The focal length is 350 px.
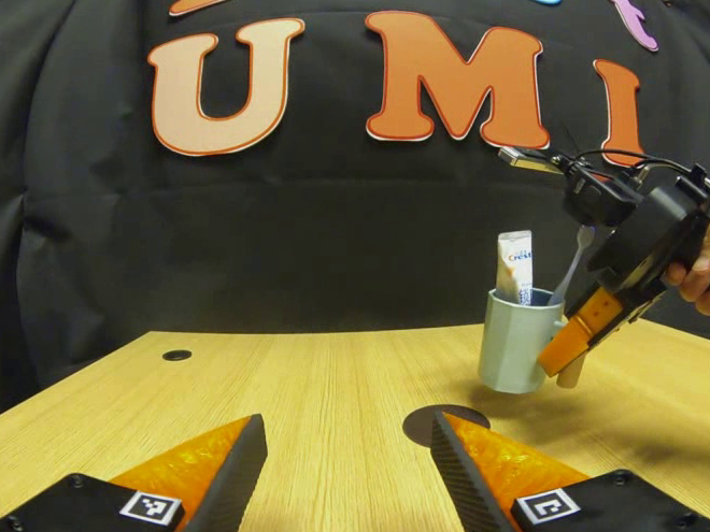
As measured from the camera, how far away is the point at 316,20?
1.513 ft

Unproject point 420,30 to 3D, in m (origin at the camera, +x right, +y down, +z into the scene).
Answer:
(0.121, -0.489, 0.479)

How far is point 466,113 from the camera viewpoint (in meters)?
0.533

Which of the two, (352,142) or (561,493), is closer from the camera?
(561,493)

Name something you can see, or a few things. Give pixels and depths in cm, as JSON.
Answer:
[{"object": "wooden desktop", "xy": [303, 383], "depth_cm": 41.6}, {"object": "pale blue cup", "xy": [513, 342], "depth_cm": 29.3}, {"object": "dark round coaster", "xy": [420, 426], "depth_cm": 31.2}]

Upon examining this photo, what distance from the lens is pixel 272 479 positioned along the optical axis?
22.6 centimetres

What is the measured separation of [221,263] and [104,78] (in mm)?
496

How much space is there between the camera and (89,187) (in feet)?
1.589

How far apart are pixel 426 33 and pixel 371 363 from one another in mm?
652

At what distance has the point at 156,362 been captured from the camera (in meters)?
0.447

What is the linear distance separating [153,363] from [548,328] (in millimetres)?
529

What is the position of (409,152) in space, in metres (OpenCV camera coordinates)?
(0.092, -0.218, 0.545)

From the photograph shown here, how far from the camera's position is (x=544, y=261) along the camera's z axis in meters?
0.626

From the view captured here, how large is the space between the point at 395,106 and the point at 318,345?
47.2 centimetres

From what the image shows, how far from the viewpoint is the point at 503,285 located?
1.047 ft

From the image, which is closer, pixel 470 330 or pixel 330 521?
pixel 330 521

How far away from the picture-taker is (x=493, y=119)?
0.541 meters

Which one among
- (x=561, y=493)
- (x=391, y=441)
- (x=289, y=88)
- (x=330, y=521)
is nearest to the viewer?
(x=561, y=493)
